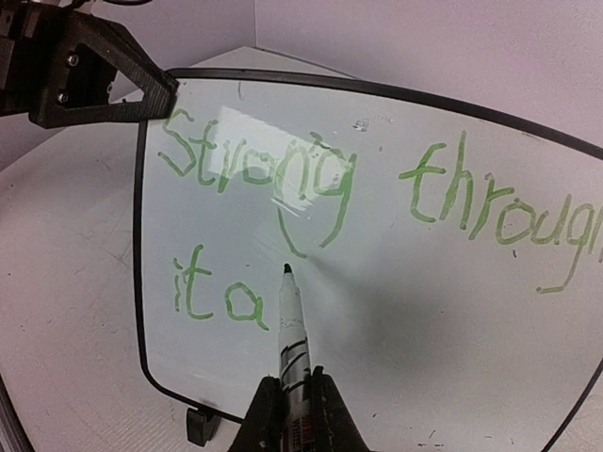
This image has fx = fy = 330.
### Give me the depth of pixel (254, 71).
Maybe 14.3 cm.

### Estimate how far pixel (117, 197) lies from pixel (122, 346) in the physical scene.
About 19.9 cm, straight-line.

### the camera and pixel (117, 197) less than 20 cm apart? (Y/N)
N

